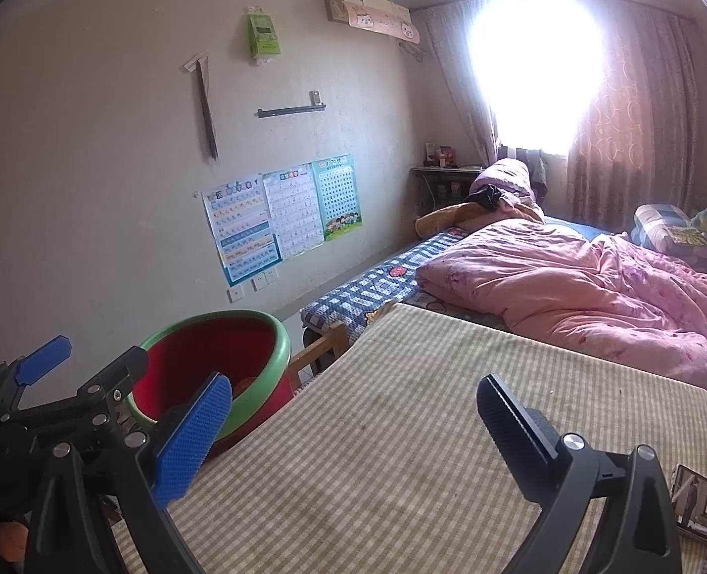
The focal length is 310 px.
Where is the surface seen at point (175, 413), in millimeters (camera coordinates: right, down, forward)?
(-56, 39, 78)

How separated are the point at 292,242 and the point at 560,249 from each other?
62.11 inches

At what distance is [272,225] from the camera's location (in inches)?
72.53

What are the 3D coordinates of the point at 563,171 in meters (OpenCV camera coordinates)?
(1.834, -1.020, 2.066)

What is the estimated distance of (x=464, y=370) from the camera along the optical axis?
34.8cm

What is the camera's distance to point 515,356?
34.9 cm

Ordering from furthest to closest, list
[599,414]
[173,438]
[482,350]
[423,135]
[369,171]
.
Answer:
[423,135] → [369,171] → [482,350] → [599,414] → [173,438]

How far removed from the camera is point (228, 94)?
1.376 m

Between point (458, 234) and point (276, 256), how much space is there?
3.719 ft

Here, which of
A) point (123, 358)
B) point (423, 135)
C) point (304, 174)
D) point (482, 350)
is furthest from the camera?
point (423, 135)

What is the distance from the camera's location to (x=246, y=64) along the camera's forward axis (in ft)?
4.512

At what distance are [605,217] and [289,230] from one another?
257.1 cm

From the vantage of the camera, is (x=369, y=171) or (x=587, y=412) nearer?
(x=587, y=412)

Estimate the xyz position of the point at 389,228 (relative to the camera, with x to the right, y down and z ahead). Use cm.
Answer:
(31.6, -52.0, 267.1)

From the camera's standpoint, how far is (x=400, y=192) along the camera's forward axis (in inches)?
106.04

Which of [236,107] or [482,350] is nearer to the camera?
[482,350]

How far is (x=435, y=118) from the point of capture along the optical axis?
266.8 centimetres

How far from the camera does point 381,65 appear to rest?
6.966 ft

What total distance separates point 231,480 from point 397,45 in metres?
3.210

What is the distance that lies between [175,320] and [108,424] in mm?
1686

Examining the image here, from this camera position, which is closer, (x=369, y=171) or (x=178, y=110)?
(x=178, y=110)

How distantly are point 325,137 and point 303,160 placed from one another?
0.267 meters

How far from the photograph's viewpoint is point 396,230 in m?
2.750
